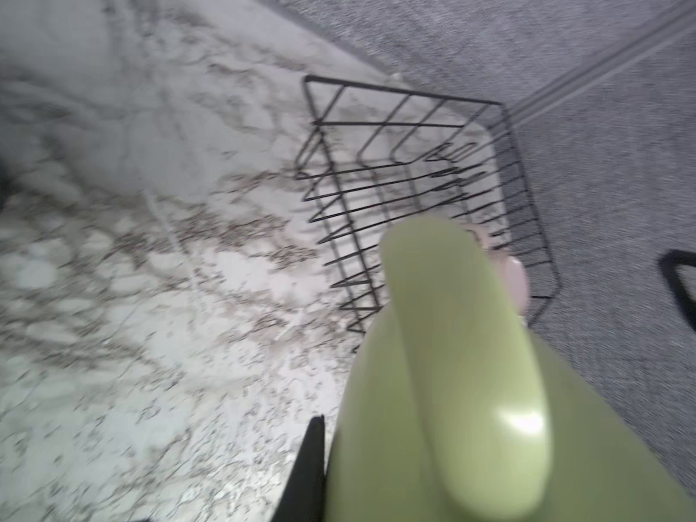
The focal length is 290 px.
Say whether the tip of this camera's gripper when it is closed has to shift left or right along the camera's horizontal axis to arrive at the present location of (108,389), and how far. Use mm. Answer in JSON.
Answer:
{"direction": "left", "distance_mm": 185}

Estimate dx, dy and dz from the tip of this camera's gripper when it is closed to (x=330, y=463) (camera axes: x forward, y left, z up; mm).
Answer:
(-21, -1, 6)

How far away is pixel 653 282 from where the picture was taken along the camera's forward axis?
0.593 m

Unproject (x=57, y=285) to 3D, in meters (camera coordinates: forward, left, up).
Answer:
(0.213, 0.223, -0.018)

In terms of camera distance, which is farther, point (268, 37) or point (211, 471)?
point (268, 37)

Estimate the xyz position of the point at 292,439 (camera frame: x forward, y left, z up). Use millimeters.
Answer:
(304, 59, -178)

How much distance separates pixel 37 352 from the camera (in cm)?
20.0

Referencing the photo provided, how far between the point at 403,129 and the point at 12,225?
0.523 metres

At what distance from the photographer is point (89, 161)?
0.241 m

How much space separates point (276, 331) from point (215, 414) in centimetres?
9.3

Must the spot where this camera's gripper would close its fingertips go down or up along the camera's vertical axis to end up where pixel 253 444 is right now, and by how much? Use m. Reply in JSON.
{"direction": "down", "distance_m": 0.116}

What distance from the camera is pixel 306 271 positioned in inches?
13.98

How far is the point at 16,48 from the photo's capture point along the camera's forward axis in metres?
0.226

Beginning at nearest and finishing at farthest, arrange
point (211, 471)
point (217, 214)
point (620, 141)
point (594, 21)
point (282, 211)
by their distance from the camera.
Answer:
1. point (211, 471)
2. point (217, 214)
3. point (282, 211)
4. point (594, 21)
5. point (620, 141)

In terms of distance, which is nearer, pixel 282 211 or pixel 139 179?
pixel 139 179

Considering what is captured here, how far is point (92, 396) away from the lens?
0.213 metres

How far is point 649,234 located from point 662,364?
23.4cm

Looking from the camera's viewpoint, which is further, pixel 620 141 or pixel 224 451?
pixel 620 141

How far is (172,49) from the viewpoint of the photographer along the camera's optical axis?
0.305 m

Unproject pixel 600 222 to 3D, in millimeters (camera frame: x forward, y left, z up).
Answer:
(656, -541, 77)

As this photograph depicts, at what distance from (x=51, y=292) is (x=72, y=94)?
159mm

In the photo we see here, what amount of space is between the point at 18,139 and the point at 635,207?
920 mm

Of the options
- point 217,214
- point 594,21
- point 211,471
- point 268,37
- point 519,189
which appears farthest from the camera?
point 519,189

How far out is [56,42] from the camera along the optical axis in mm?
243

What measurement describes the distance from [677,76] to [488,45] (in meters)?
0.349

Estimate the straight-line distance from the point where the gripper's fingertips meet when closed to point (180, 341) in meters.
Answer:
0.222

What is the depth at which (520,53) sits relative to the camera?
0.614m
